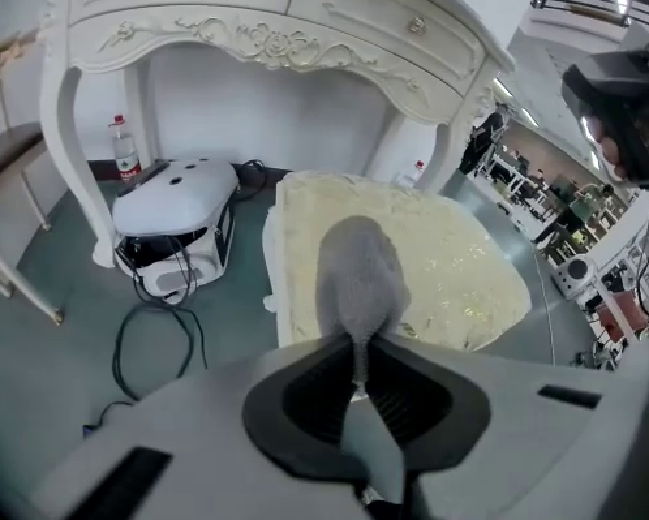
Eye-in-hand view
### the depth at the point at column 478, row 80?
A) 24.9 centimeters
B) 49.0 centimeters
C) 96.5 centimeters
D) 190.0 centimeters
A

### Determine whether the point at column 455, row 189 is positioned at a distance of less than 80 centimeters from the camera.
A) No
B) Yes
A

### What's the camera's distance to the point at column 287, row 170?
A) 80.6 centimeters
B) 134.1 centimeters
A

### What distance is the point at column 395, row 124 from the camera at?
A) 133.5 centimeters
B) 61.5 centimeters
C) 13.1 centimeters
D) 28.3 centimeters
B

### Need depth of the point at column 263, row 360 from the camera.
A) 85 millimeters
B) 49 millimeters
A

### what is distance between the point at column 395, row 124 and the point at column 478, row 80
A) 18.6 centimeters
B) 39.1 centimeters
B

